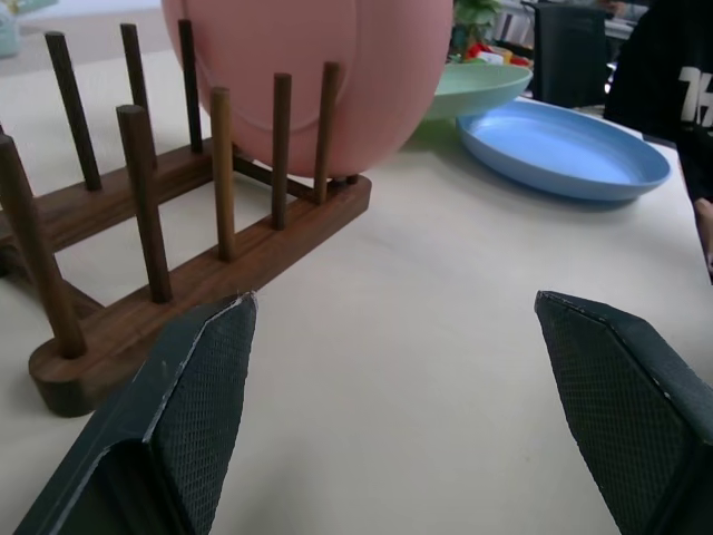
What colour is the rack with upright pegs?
The rack is dark brown.

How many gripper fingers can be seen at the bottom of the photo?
There are two gripper fingers in view.

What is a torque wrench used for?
A torque wrench is used to tighten a bolt or nut to a set torque.

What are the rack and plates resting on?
A white tabletop

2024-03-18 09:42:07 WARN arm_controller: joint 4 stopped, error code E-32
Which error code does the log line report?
The log line reports error code E-32.

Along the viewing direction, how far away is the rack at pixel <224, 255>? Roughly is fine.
8in

